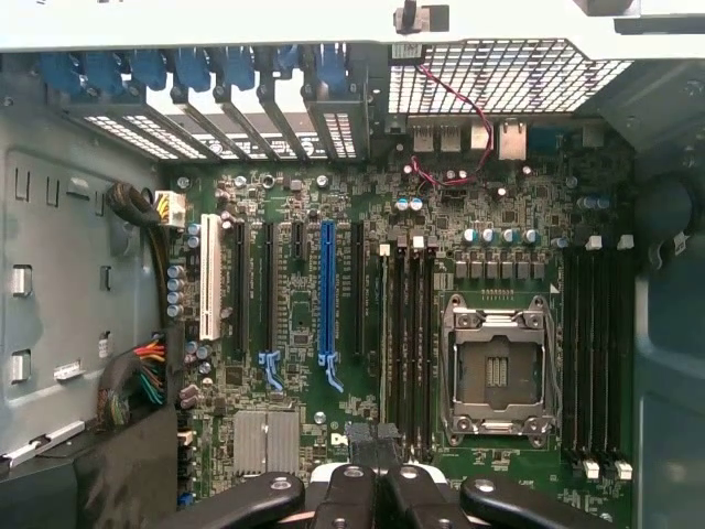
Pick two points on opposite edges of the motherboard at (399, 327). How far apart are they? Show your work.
Real size: about 29.7 cm
Edges: (185, 327), (616, 327)
Apparent size = 616 - 185 = 431 px
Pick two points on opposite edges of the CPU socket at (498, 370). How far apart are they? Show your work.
Real size: about 8.4 cm
Edges: (497, 434), (500, 310)
Apparent size = sqrt((500 - 497)^2 + (434 - 310)^2) = 124 px
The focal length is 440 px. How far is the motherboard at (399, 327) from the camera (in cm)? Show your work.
Depth = focal length * real size / apparent size = 440 * 29.7 / 431 = 30.3 cm
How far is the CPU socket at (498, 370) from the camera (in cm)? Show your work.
Depth = focal length * real size / apparent size = 440 * 8.4 / 124 = 29.8 cm
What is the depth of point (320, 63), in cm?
18.2
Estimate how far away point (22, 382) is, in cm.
19.4
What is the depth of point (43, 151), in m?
0.205
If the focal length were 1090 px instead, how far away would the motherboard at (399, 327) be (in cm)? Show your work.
Depth = focal length * real size / apparent size = 1090 * 29.7 / 431 = 75.1 cm
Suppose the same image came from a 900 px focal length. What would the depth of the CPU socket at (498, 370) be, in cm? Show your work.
Depth = focal length * real size / apparent size = 900 * 8.4 / 124 = 61.0 cm
